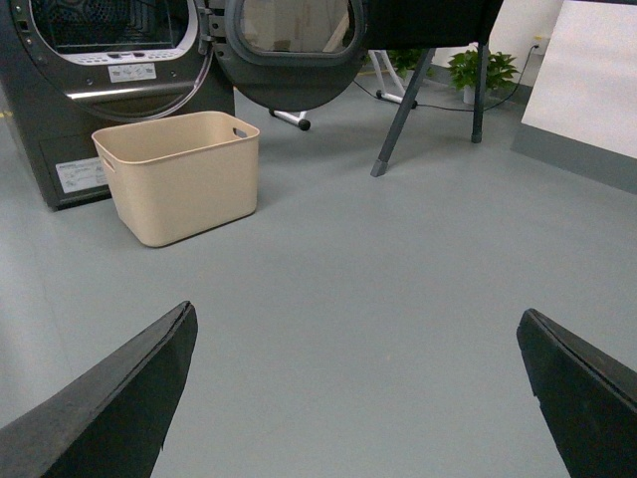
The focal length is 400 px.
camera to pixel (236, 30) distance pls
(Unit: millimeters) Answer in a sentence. Relative to the camera, pixel (236, 30) sits at a depth of 1140mm.
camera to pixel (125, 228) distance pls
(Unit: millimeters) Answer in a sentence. Relative to the camera, pixel (125, 228) sits at a depth of 1081mm.
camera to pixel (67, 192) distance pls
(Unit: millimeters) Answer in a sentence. Relative to the camera, pixel (67, 192) sits at a depth of 1119mm.
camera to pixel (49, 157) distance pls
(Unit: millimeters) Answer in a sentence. Relative to the camera, pixel (49, 157) sits at a depth of 1054mm.
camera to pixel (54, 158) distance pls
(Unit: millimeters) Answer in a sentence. Relative to the camera, pixel (54, 158) sits at a depth of 1062mm.
